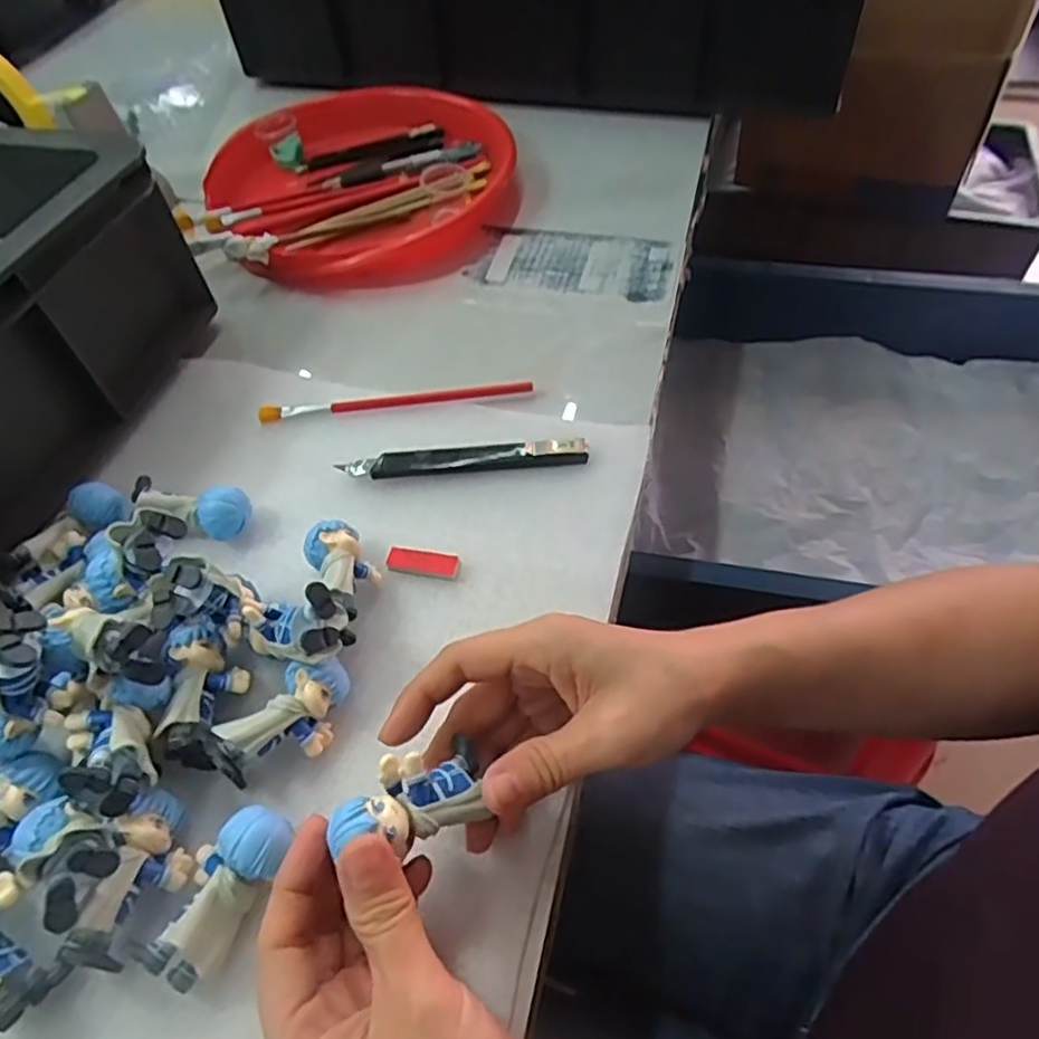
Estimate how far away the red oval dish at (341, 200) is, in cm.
58.7
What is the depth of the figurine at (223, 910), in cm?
27.3
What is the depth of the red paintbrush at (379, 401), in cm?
44.3
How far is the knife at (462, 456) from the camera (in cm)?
40.8
